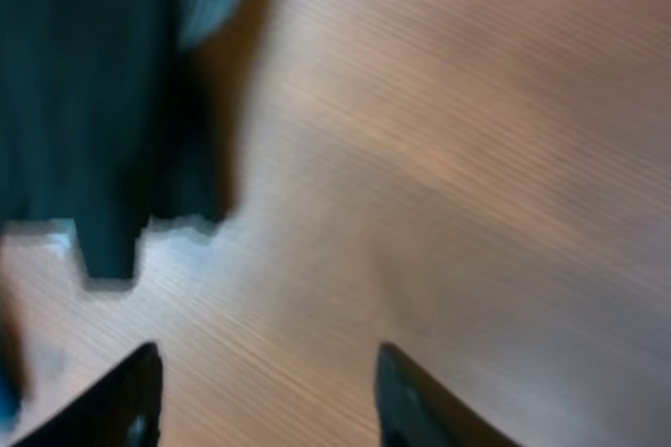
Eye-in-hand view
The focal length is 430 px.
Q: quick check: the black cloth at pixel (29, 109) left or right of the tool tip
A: left
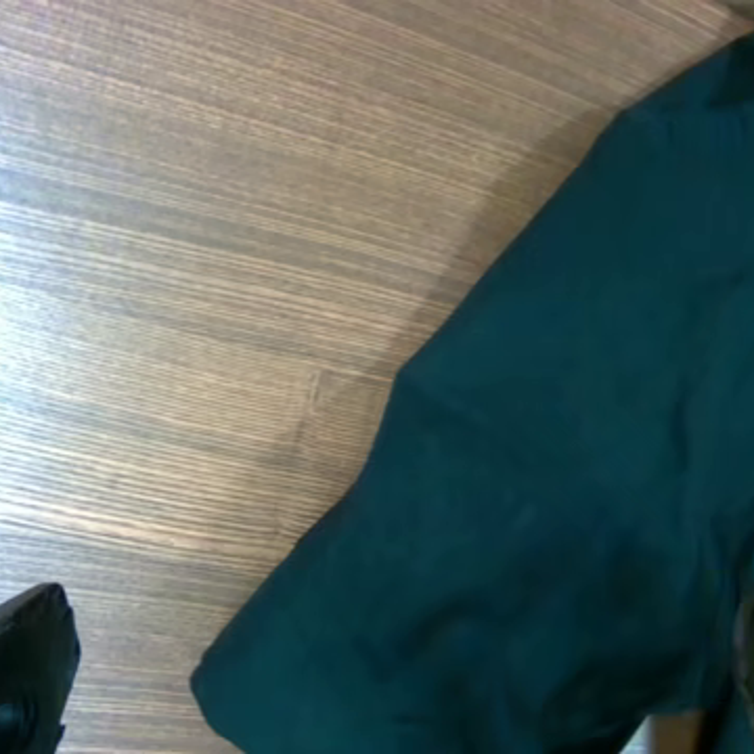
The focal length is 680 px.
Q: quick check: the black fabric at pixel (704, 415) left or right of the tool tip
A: right
